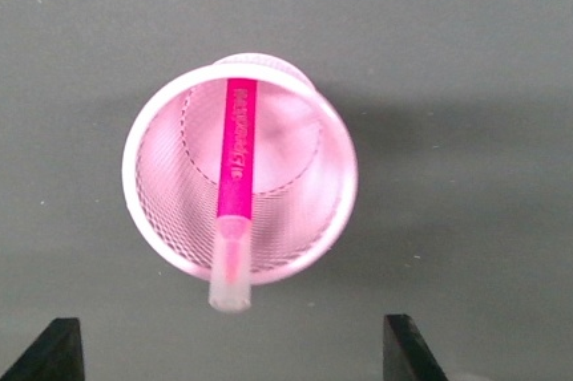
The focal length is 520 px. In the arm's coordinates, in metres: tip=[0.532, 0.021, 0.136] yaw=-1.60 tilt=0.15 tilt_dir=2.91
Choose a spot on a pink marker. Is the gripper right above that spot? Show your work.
Pink marker: pixel (231, 246)
Going straight down, the gripper lands at: (242, 301)
Error right in the picture ≈ -0.005 m
Error up in the picture ≈ 0.017 m
Picture right, in the arm's axes = (cos(yaw), sin(yaw)) = (cos(-1.60), sin(-1.60)) = (-0.029, -1.000)
Picture up, in the arm's axes = (-sin(yaw), cos(yaw)) = (1.000, -0.029)
Move = error right × picture right + error up × picture up = -0.005 × (-0.029, -1.000) + 0.017 × (1.000, -0.029) = (0.017, 0.005) m
Target = tip + move = (0.532, 0.021) + (0.017, 0.005) = (0.549, 0.026) m
Distance to move = √(0.017² + 0.005²) = 0.018 m
Lined up (within 0.02 m)? 0.018 < 0.02, so yes
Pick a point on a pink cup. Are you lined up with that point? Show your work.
Pink cup: pixel (306, 163)
Going straight down, the gripper lands at: (242, 301)
Error right in the picture ≈ 0.028 m
Error up in the picture ≈ 0.027 m
Picture right, in the arm's axes = (cos(yaw), sin(yaw)) = (cos(-1.60), sin(-1.60)) = (-0.029, -1.000)
Picture up, in the arm's axes = (-sin(yaw), cos(yaw)) = (1.000, -0.029)
Move = error right × picture right + error up × picture up = 0.028 × (-0.029, -1.000) + 0.027 × (1.000, -0.029) = (0.026, -0.029) m
Target = tip + move = (0.532, 0.021) + (0.026, -0.029) = (0.558, -0.008) m
Distance to move = √(0.026² + (-0.029)²) = 0.039 m
Lined up (within 0.02 m)? 0.039 ≥ 0.02, so no
